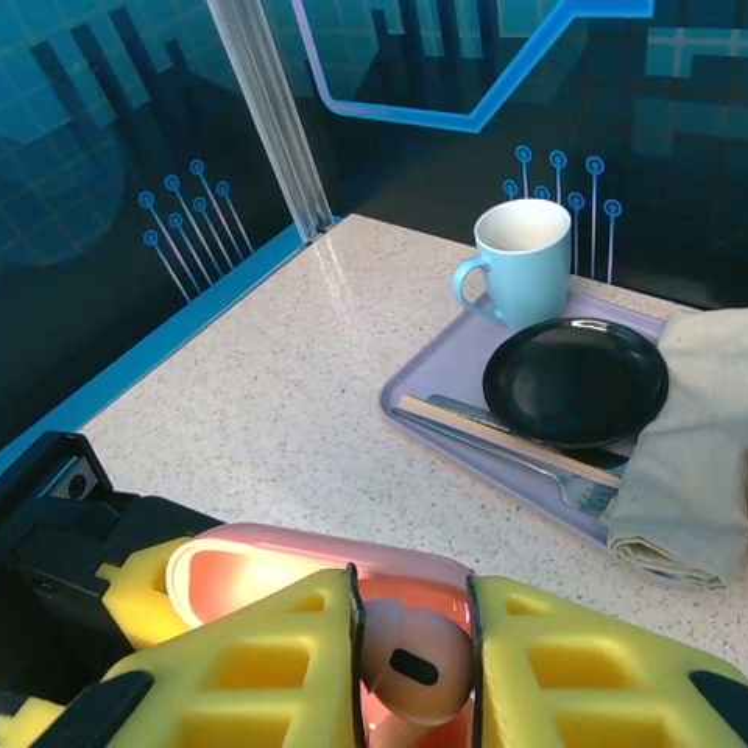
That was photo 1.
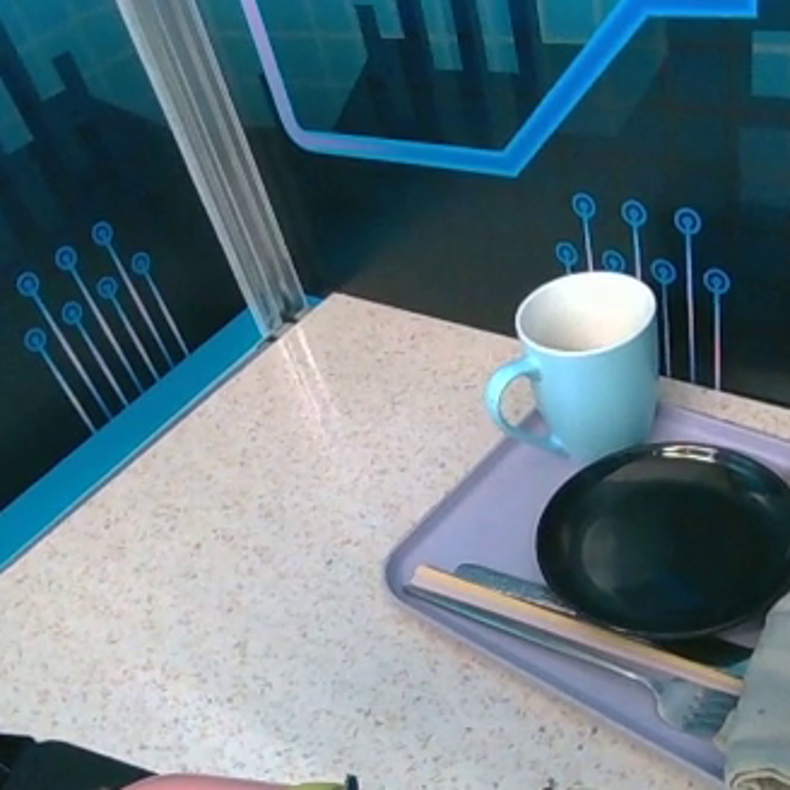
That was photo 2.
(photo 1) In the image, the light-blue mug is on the right.
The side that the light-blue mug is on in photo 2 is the right.
